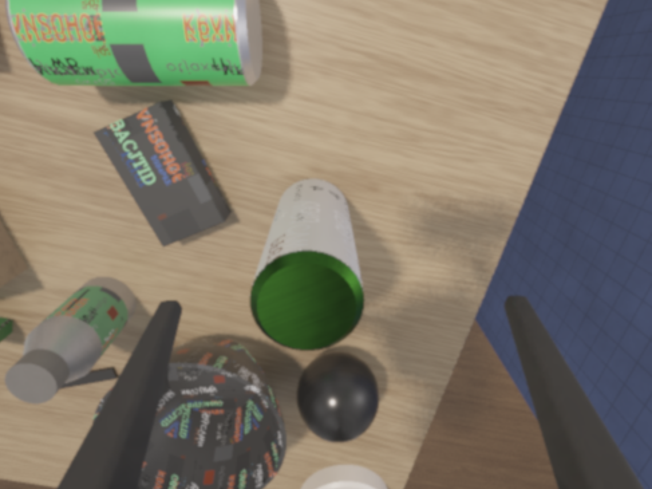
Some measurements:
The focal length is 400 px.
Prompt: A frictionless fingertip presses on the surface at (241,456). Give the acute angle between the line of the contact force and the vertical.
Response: 66°

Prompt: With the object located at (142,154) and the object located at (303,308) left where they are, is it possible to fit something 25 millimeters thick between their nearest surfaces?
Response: Yes

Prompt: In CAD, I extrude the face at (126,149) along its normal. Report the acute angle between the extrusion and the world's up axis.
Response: 0°

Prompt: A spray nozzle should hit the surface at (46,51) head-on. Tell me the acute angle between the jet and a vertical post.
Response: 27°

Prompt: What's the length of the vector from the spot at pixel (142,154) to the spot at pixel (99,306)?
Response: 116 millimeters

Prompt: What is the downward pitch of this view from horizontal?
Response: 66°

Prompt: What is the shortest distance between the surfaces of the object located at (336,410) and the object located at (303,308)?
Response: 86 millimeters

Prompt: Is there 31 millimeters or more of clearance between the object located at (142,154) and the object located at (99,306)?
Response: Yes

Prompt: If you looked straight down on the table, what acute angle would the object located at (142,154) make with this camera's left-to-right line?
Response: 67°

